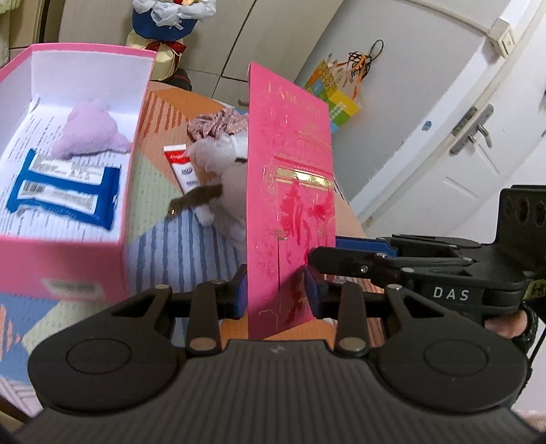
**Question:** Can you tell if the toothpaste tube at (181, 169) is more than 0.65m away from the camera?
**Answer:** No

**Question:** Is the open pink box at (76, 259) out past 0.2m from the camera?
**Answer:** No

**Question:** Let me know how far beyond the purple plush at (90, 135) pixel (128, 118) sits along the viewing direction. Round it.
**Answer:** Looks like 0.08m.

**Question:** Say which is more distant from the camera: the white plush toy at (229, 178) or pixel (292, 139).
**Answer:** the white plush toy at (229, 178)

